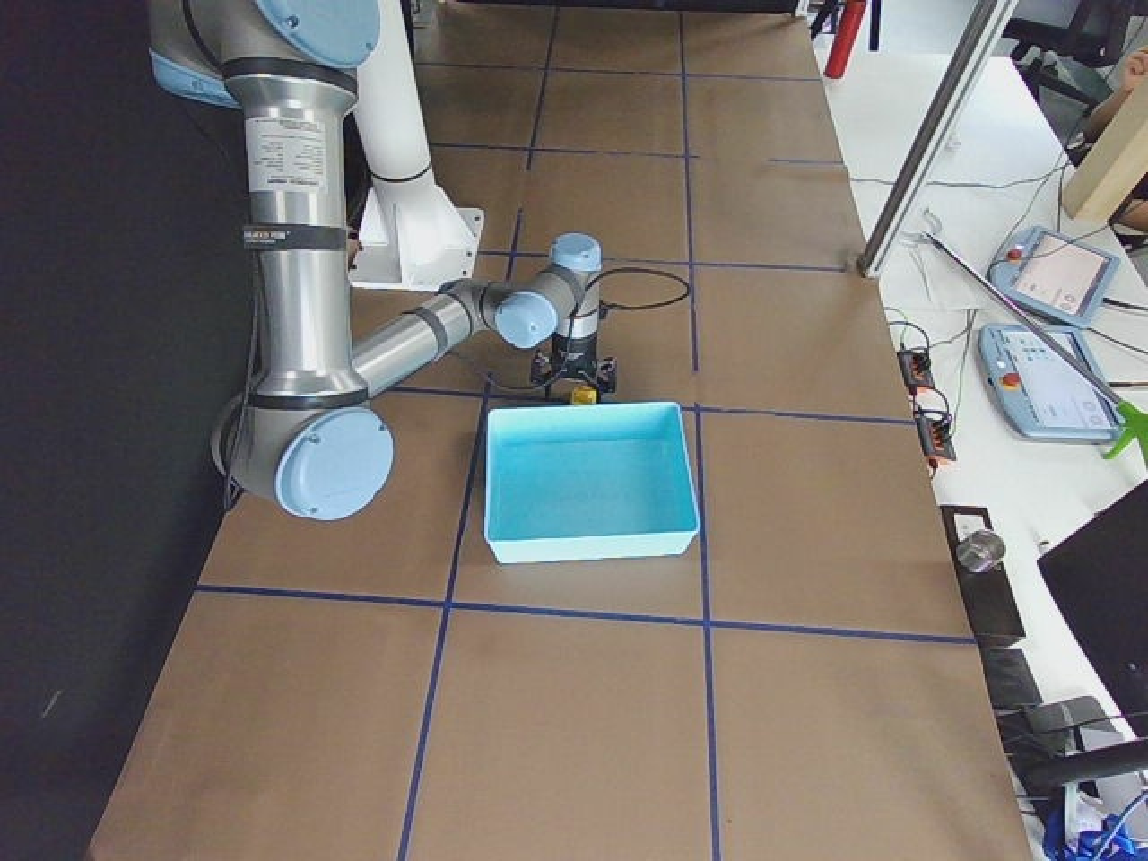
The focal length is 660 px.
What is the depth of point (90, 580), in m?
0.939
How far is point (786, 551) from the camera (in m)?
1.075
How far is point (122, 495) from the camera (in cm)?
99.1
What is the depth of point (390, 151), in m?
1.227
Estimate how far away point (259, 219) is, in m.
0.606
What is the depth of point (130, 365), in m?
0.969
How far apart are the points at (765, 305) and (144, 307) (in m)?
1.121
